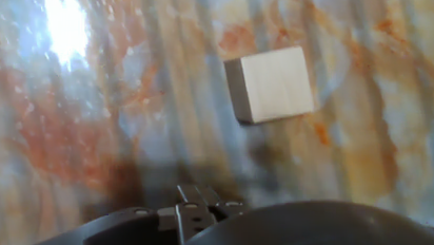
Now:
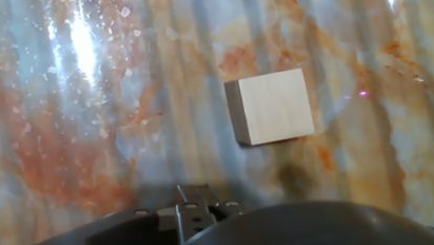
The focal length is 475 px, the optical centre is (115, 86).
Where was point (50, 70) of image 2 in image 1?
[51, 49]
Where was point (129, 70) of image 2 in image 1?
[130, 49]
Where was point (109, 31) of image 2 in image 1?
[109, 9]
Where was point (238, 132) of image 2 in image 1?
[238, 110]
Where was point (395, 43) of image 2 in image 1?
[387, 21]
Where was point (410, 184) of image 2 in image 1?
[401, 157]
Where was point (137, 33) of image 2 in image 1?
[138, 11]
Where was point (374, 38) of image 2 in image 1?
[368, 15]
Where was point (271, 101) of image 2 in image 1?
[272, 80]
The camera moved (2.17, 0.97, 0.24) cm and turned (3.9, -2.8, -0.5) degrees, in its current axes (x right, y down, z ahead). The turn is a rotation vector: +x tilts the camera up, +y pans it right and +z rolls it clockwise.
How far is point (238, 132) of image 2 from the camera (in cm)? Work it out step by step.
In image 1: (238, 110)
Lens distortion: small
Without the rotation = (238, 110) rotated by (-3.9, 2.8, 0.5) degrees = (264, 144)
Shift in x = 264 - 238 = 26 px
Pixels from centre = 264 - 115 = 149 px
Depth = (focal length · move right - pixels from centre · move ahead) / shift = (475 · 2.17 - 149 · 0.24) / 26 = (1030.75 - 35.76) / 26 = 994.99 / 26 = 38.3 cm
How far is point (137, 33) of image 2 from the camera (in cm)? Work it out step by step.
In image 1: (138, 11)
Lens distortion: small
Without the rotation = (138, 11) rotated by (-3.9, 2.8, 0.5) degrees = (162, 44)
Shift in x = 162 - 137 = 25 px
Pixels from centre = 162 - 115 = 47 px
Depth = (focal length · move right - pixels from centre · move ahead) / shift = (475 · 2.17 - 47 · 0.24) / 25 = (1030.75 - 11.28) / 25 = 1019.47 / 25 = 40.8 cm
